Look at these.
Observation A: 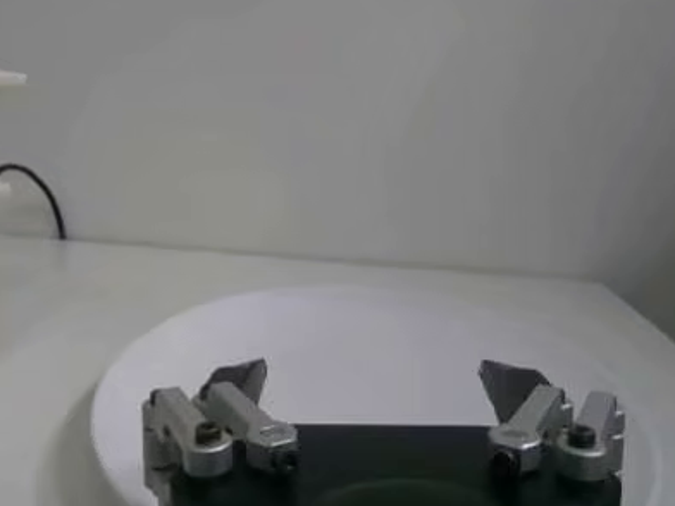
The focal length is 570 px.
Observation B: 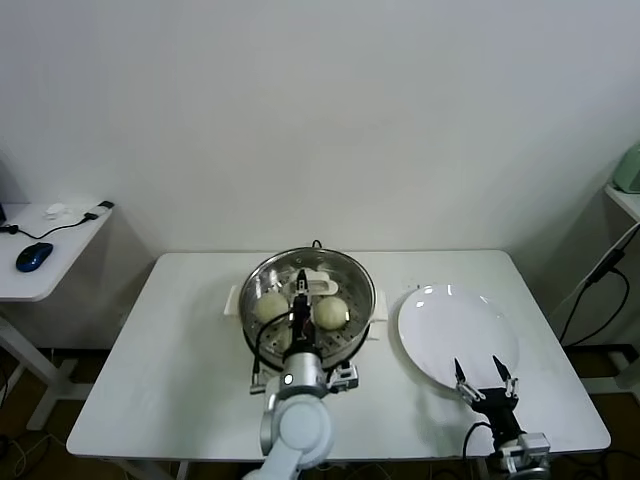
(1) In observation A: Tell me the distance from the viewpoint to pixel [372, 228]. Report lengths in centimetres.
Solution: around 65.3 centimetres
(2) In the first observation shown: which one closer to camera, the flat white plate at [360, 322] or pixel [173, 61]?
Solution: the flat white plate at [360, 322]
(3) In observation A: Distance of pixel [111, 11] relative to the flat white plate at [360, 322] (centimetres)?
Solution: around 43.1 centimetres
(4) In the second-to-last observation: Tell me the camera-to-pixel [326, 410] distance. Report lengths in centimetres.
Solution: around 33.8 centimetres
